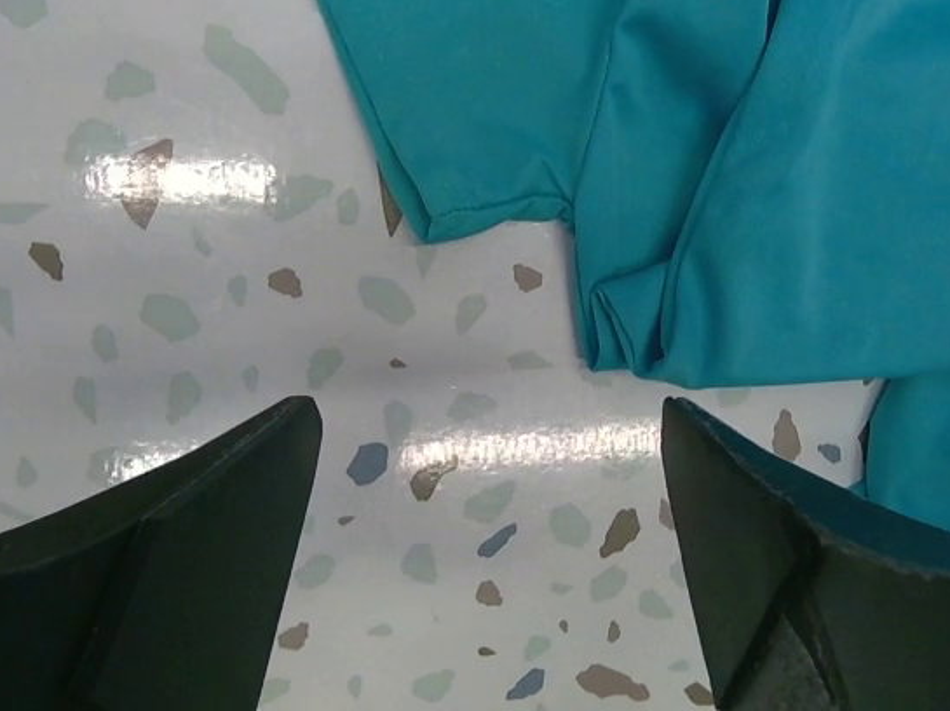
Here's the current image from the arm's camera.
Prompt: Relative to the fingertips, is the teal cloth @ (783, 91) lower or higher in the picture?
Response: The teal cloth @ (783, 91) is higher in the picture.

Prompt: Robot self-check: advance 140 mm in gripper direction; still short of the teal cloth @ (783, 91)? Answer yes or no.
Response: no

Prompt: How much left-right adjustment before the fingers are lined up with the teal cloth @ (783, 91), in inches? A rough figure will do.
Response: The off-center distance of the teal cloth @ (783, 91) from the gripper centerline is 4 in right.

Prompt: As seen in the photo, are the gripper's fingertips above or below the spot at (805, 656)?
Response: In the photo, the gripper's fingertips are above the spot at (805, 656).

